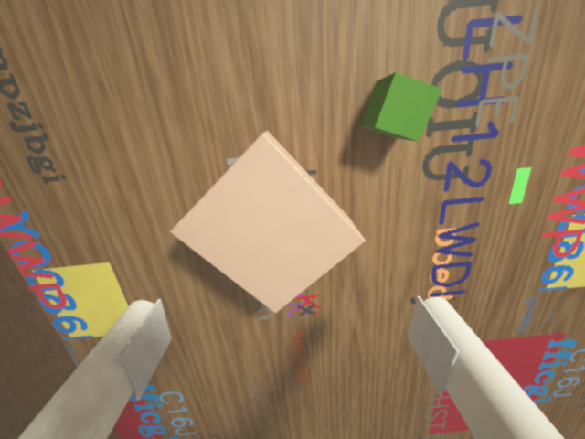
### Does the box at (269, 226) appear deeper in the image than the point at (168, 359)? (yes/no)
no

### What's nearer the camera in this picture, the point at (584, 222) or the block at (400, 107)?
Should be the block at (400, 107).

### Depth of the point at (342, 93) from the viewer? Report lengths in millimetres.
Roughly 137 millimetres.

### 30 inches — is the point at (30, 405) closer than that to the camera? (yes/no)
no

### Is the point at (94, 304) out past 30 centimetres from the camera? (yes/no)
no

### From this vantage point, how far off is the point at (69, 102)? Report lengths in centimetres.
Estimated at 13 centimetres.

